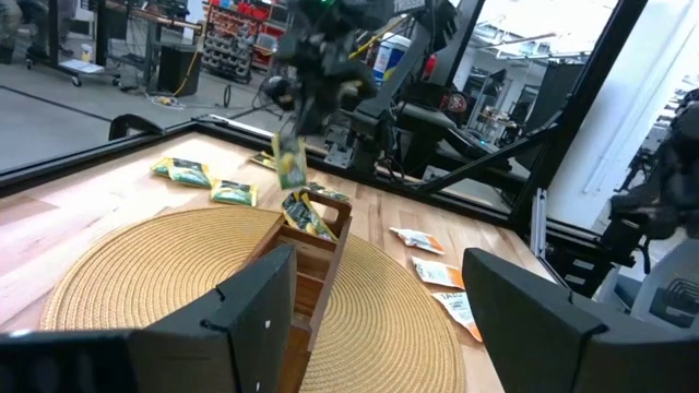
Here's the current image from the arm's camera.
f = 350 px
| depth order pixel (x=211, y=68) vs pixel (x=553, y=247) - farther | pixel (x=211, y=68) |
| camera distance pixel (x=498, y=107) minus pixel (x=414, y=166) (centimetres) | 282.8 |
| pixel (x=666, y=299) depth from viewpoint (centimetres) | 48.1 |
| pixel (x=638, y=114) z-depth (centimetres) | 243.0 |
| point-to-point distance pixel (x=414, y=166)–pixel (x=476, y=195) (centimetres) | 17.4 |
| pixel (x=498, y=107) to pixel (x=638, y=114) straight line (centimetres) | 143.2 |
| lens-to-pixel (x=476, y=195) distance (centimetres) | 82.1 |
